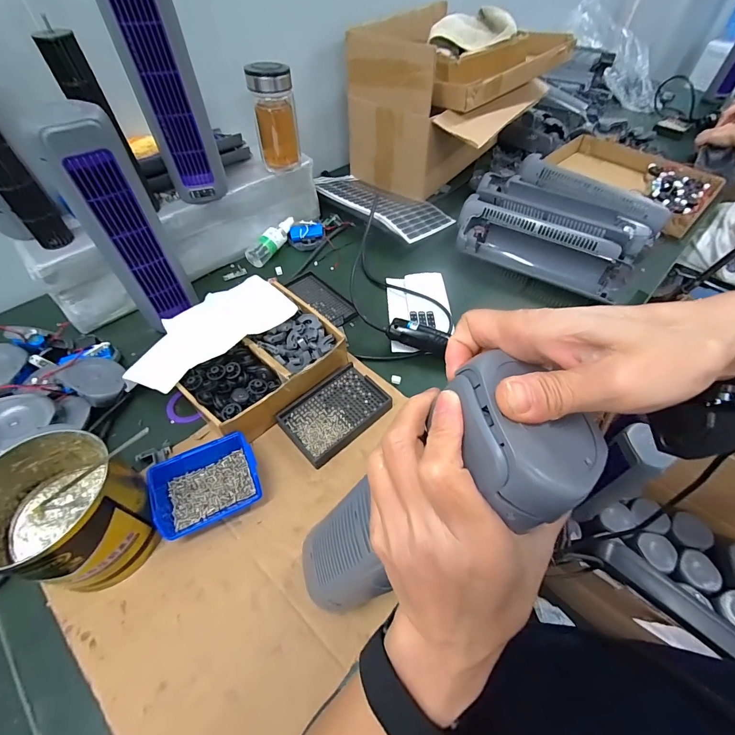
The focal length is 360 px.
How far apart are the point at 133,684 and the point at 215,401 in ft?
0.879

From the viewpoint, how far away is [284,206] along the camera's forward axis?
0.736 m

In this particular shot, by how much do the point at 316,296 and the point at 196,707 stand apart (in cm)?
52.9

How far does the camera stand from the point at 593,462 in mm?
168

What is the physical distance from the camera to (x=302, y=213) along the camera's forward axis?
76.8 centimetres

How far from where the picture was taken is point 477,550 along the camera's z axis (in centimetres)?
15.3

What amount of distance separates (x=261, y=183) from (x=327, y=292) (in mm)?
250

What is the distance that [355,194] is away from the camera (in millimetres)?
794

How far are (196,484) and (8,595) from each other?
191mm

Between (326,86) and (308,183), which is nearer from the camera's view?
(308,183)

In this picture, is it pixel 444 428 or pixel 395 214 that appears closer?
pixel 444 428

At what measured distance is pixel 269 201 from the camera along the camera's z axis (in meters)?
0.707

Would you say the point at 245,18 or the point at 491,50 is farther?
the point at 245,18

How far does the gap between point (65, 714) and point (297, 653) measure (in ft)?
0.659

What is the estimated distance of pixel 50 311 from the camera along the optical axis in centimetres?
65.2

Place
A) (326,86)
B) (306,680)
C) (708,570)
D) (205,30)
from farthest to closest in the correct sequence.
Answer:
1. (326,86)
2. (205,30)
3. (708,570)
4. (306,680)

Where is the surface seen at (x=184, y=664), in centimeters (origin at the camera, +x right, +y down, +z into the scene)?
(-17.0, 27.7, 34.8)

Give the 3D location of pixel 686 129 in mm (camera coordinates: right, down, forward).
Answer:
(980, -729, 1072)

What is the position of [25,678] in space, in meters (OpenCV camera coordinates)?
(-0.307, 0.279, 0.339)

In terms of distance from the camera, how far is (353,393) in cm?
51.1

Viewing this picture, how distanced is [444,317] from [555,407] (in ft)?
1.546

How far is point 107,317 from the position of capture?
607 millimetres

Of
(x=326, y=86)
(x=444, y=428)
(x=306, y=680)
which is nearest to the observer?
(x=444, y=428)
